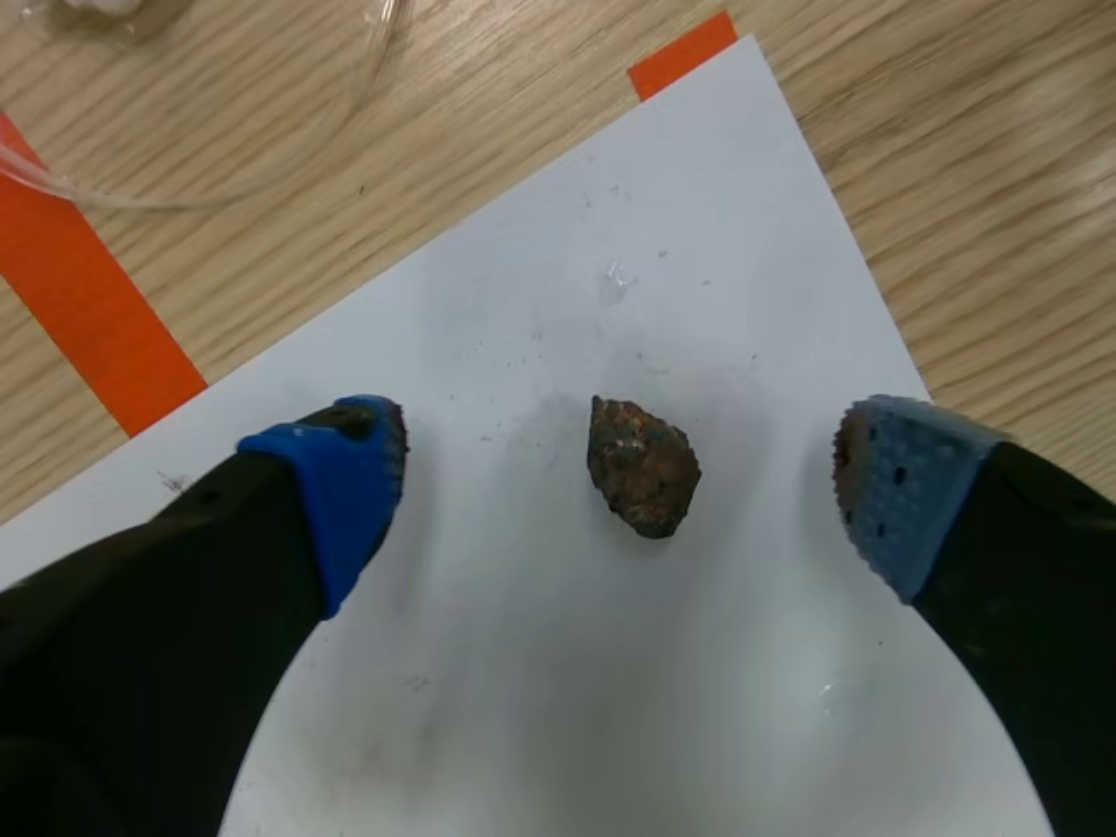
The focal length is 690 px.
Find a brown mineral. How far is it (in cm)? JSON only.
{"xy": [642, 466], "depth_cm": 11.4}
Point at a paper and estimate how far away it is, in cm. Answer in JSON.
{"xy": [698, 225], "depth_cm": 12.3}
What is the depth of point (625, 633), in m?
0.143
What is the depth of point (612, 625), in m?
0.142
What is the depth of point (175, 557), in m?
0.073
